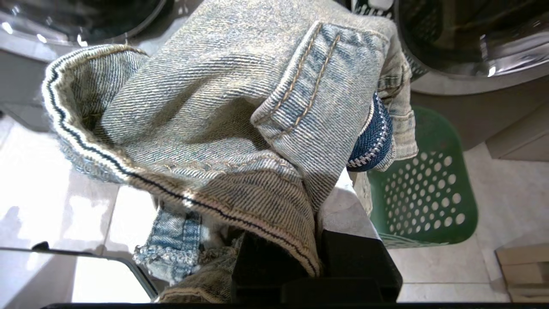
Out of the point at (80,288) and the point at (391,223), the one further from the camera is the point at (391,223).
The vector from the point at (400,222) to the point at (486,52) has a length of 16.3 in.
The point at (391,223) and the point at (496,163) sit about 20.0 in from each other.
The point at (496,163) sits 36.5 in from the camera.
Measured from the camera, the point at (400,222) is 27.5 in away.
